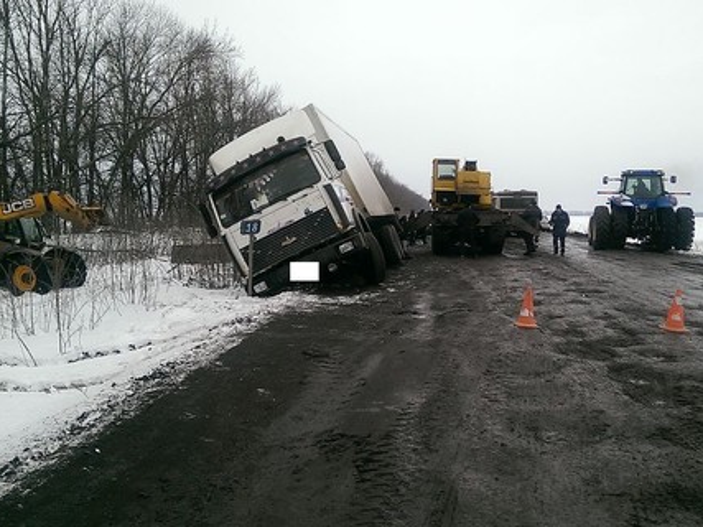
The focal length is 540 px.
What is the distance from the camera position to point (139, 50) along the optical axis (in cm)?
3594

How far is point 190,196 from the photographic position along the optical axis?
36.2m

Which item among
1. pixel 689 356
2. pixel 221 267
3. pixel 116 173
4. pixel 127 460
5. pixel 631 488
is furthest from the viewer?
pixel 116 173

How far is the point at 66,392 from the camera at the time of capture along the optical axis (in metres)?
4.92

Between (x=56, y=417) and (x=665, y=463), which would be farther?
(x=56, y=417)

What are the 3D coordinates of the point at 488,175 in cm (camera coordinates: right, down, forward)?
(522, -336, 2032)

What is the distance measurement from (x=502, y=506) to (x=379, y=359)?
9.94 ft

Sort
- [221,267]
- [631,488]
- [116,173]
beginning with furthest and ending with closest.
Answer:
[116,173] → [221,267] → [631,488]

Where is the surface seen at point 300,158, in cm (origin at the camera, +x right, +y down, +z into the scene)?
(-96, -201, 1059)

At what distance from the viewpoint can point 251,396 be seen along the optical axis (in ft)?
15.8

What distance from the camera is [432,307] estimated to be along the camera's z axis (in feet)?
29.3

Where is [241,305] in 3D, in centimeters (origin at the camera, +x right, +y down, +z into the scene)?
(-185, 71, 941)

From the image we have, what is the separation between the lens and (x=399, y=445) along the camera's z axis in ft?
12.0

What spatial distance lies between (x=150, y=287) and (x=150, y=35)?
31.4 metres

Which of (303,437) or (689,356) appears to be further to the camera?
(689,356)

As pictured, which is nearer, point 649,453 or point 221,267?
point 649,453

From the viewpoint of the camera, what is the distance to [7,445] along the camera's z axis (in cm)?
389

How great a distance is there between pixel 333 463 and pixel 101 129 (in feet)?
108

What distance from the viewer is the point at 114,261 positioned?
512 inches

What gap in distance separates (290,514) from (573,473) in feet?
5.49

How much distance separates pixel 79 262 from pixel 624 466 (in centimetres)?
1158

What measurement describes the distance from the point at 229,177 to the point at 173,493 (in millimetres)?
8096

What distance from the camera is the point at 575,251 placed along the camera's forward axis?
65.1 ft
